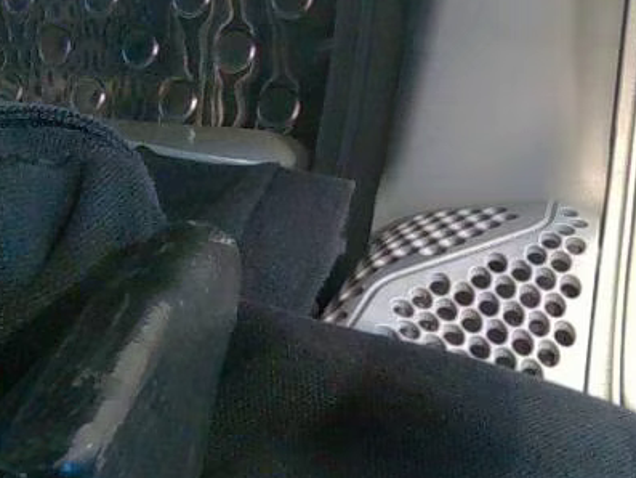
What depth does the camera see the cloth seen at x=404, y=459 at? 9.3cm
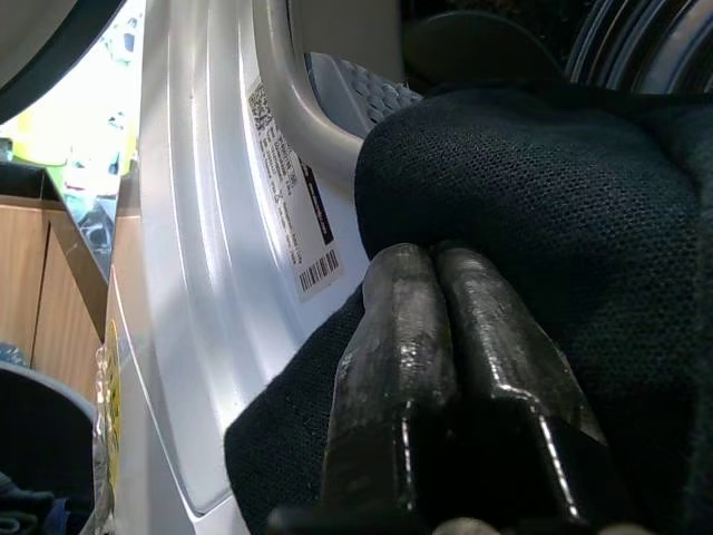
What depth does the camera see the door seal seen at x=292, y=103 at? 16.1cm
